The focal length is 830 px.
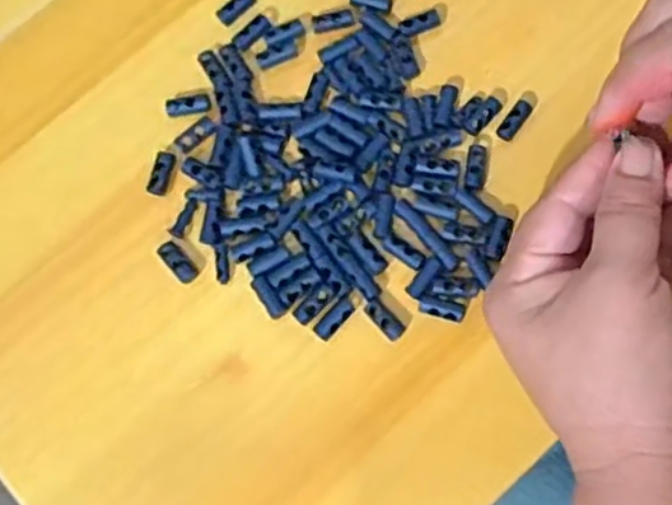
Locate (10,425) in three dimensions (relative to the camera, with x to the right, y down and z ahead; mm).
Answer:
(-125, 68, 352)

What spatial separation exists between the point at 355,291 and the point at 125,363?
0.096 m

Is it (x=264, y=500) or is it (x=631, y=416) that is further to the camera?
(x=264, y=500)

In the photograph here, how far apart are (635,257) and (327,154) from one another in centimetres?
14.1

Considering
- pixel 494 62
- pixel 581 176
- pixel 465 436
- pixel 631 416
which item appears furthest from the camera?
pixel 494 62

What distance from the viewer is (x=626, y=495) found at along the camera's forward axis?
9.76 inches

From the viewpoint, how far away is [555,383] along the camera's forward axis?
0.269 m

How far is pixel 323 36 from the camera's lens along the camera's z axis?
36.5 cm

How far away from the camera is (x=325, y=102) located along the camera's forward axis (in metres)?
0.358

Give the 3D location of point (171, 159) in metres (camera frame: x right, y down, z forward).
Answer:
(-0.067, -0.039, 0.364)

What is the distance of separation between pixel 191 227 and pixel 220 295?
31 millimetres

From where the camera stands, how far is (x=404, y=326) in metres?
0.332

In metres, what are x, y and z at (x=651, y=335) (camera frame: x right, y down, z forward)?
(0.101, 0.027, 0.255)

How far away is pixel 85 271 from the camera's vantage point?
365 mm

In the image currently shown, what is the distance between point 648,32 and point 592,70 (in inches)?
3.43

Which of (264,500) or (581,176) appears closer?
(581,176)

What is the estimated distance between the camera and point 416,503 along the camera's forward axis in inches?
12.80

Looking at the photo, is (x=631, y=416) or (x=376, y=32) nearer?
(x=631, y=416)

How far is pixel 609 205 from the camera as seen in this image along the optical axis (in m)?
0.273

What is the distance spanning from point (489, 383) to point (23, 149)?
8.78 inches

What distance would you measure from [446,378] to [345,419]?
0.141ft

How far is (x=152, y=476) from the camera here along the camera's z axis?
339 millimetres

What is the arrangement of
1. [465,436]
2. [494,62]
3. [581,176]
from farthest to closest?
[494,62], [465,436], [581,176]
